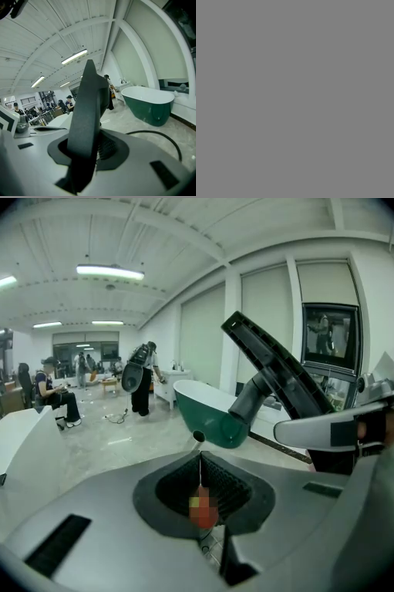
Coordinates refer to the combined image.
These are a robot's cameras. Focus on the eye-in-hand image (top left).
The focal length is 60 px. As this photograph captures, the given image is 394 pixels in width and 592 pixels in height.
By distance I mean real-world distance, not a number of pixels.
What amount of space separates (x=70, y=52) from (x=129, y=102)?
2.865 m

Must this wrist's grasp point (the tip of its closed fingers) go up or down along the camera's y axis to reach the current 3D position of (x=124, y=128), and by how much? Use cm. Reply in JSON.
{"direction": "down", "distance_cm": 60.4}

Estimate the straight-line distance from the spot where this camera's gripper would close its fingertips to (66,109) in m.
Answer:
2.432

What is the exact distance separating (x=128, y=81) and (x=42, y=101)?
6741mm

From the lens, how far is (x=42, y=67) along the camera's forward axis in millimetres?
1707

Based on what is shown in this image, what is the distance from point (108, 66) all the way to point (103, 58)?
656 millimetres

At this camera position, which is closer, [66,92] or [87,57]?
[87,57]

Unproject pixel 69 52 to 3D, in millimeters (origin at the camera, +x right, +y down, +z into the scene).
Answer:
(-1145, -1980, 1922)

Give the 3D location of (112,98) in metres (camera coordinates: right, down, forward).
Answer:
(0.959, 0.012, 3.742)

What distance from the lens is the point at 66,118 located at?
1313mm

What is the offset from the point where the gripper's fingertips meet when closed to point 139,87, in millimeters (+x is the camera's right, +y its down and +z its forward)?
(1237, -372, 1435)

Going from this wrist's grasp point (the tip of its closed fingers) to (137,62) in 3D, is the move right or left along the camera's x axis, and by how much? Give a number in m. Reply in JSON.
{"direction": "right", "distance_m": 1.262}

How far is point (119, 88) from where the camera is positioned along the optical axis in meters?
2.192

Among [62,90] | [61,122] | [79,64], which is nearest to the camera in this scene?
[61,122]

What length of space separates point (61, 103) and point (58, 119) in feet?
3.300

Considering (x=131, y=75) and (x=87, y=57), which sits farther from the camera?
(x=87, y=57)

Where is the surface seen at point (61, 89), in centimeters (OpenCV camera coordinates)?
(-309.5, -72.9, 434.7)

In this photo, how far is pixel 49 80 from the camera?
319.3cm

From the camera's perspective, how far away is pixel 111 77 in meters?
3.892

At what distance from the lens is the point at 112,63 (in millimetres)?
2838

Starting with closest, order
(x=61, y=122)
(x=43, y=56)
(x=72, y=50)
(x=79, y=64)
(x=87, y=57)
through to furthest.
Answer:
1. (x=61, y=122)
2. (x=43, y=56)
3. (x=72, y=50)
4. (x=87, y=57)
5. (x=79, y=64)

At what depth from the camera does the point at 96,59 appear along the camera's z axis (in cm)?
371.2

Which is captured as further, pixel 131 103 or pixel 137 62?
pixel 137 62

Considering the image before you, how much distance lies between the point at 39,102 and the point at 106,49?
676.6cm

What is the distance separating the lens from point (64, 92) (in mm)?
4407

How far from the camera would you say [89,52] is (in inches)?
99.18

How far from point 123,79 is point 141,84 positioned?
100.7cm
